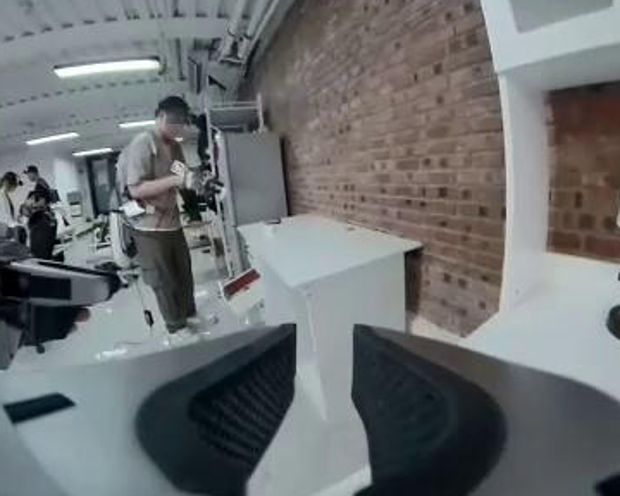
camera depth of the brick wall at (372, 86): 1.1m
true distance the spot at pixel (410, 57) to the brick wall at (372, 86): 0.3m
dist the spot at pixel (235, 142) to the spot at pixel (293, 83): 0.7m
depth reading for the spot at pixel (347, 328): 1.0m
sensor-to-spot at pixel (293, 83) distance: 1.8m
